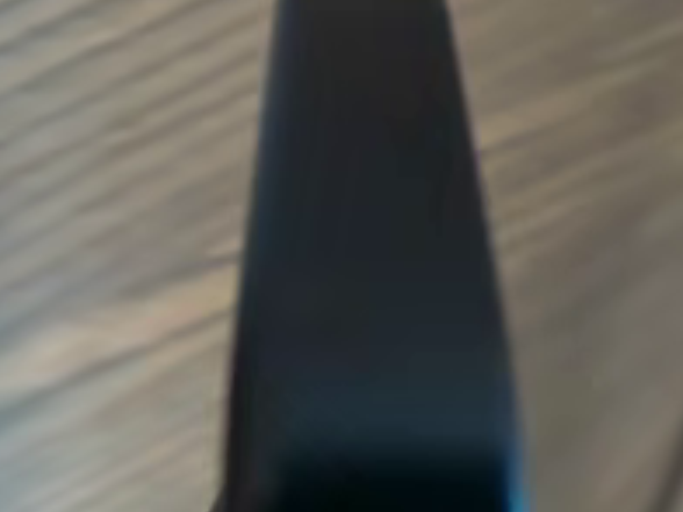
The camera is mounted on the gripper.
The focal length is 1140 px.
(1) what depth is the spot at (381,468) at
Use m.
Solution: Estimated at 0.058 m.
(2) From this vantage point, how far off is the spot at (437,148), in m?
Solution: Roughly 0.074 m.
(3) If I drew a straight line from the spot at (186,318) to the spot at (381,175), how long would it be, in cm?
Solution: The distance is about 17.3 cm.
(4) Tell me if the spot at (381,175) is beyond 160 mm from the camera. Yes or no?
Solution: No.
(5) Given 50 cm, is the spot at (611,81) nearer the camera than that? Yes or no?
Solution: Yes.
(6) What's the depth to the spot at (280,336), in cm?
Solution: It's 6.3 cm away.
